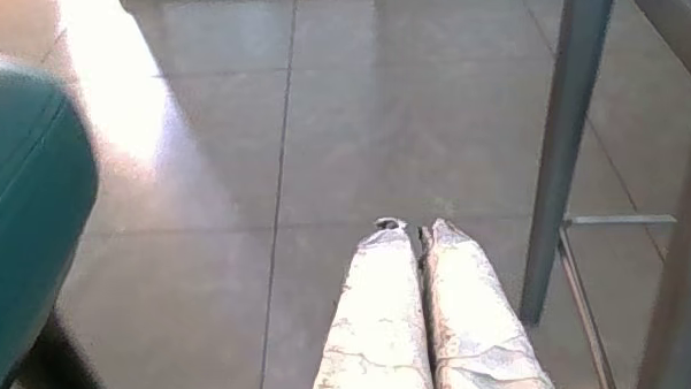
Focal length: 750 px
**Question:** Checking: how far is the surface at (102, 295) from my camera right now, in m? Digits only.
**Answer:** 1.111

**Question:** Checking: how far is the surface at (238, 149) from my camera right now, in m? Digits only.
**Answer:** 1.443

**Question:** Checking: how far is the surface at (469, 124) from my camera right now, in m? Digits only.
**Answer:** 1.480

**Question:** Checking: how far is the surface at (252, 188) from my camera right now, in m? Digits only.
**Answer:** 1.336

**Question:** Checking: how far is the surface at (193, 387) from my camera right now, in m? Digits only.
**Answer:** 0.956

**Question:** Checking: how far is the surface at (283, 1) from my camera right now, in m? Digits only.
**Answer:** 2.052

